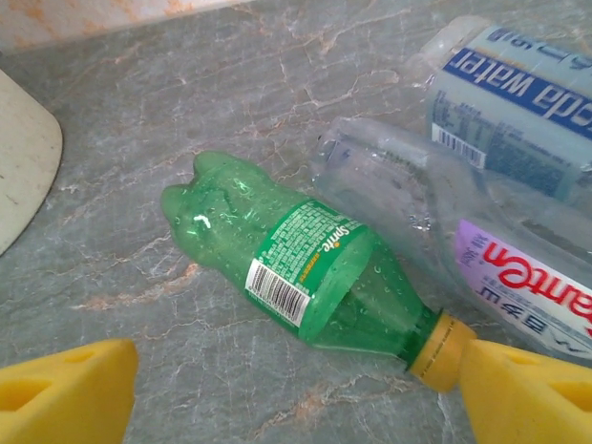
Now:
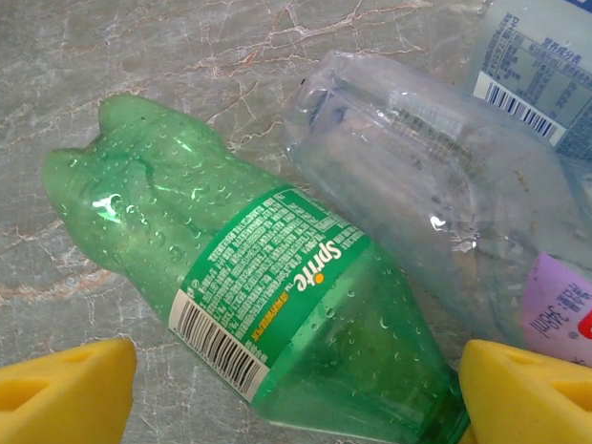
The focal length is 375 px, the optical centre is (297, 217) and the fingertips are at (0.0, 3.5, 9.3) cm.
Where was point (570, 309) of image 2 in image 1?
[478, 248]
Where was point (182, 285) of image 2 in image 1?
[256, 255]
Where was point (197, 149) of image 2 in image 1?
[257, 180]
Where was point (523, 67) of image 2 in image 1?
[453, 119]
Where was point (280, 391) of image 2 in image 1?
[317, 312]
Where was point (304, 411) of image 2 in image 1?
[334, 332]
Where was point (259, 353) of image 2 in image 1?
[304, 289]
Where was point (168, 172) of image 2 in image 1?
[241, 194]
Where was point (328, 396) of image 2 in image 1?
[347, 315]
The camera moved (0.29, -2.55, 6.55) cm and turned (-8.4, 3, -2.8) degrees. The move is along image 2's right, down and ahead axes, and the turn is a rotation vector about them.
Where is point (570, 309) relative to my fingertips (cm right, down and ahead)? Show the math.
Match in image 1: (478, 248)
Lens distortion: small
Corrected for the turn = (478, 248) rotated by (8.4, -3, 2.8) degrees = (454, 201)
Parallax in x = 454 - 570 = -116 px
Pixels from centre = 454 - 297 = 157 px
Depth = (focal length · move right - pixels from centre · move ahead) / parallax = (375 · 0.29 - 157 · 6.55) / (-116) = (108.75 - 1028.35) / (-116) = -919.6 / (-116) = 7.9 cm
Right of the camera = (x - centre x) · depth / focal length = (570 - 297) · 7.9 / 375 = 5.8 cm
Down from the camera = (y - centre y) · depth / focal length = (309 - 217) · 7.9 / 375 = 1.9 cm
Offset = (right, down, depth) - fingertips = (5.8, 1.9, 7.9) - (0.0, 3.5, 9.3) = (5.8, -1.6, -1.4) cm
Would the fingertips close on that exact spot? no
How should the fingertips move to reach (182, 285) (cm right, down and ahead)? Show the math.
Match in image 1: (256, 255)
Lens distortion: small
Corrected for the turn = (256, 255) rotated by (8.4, -3, 2.8) degrees = (236, 197)
Parallax in y = 197 - 285 = -88 px
Pixels from centre = 197 - 217 = -20 px
Depth = (focal length · move down - pixels from centre · move ahead) / parallax = (375 · (-2.55) - (-20) · 6.55) / (-88) = (-956.25 - (-131)) / (-88) = -825.25 / (-88) = 9.4 cm
Right of the camera = (x - centre x) · depth / focal length = (182 - 297) · 9.4 / 375 = -2.9 cm
Down from the camera = (y - centre y) · depth / focal length = (285 - 217) · 9.4 / 375 = 1.7 cm
Offset = (right, down, depth) - fingertips = (-2.9, 1.7, 9.4) - (0.0, 3.5, 9.3) = (-2.9, -1.8, 0.1) cm
Would the fingertips close on that exact spot? maybe
